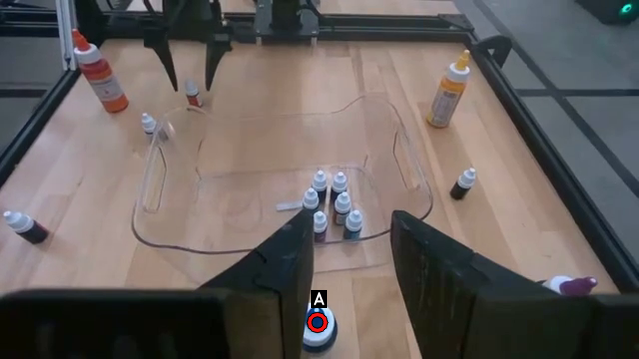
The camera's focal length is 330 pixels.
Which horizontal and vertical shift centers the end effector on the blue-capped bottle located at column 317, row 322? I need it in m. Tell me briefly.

Approximately 0.013m to the left and 0.118m down.

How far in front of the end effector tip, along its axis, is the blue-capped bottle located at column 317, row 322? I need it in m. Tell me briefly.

Something like 0.082m.

